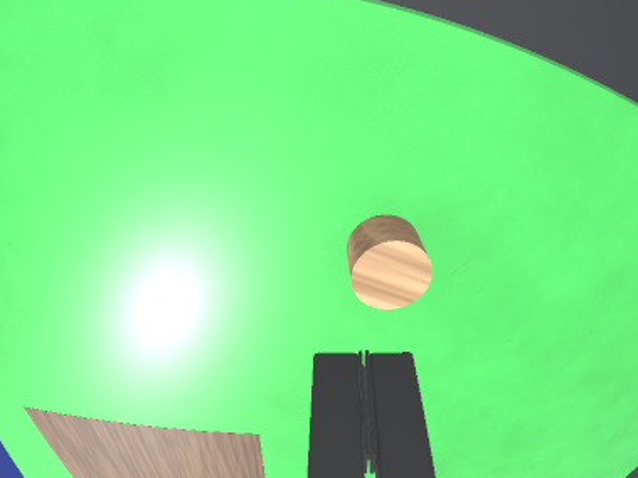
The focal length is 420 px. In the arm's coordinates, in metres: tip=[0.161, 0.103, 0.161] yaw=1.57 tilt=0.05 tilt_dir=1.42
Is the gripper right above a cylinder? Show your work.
Cylinder: at (388, 263)
Going straight down, the gripper lands at: (343, 234)
Error right in the picture: about 0.017 m
Error up in the picture: about -0.001 m
Picture right, in the arm's axes = (cos(yaw), sin(yaw)) = (cos(1.57), sin(1.57)) = (0.001, 1.000)
Picture up, in the arm's axes = (-sin(yaw), cos(yaw)) = (-1.000, 0.001)
Move = error right * picture right + error up * picture up = 0.017 * (0.001, 1.000) + (-0.001) * (-1.000, 0.001) = (0.001, 0.017) m
New position = tip + move = (0.161, 0.103) + (0.001, 0.017) = (0.162, 0.120) m
Distance to move = sqrt(0.001^2 + 0.017^2) = 0.017 m
Lined up (within 0.02 m)? 0.017 < 0.02, so yes
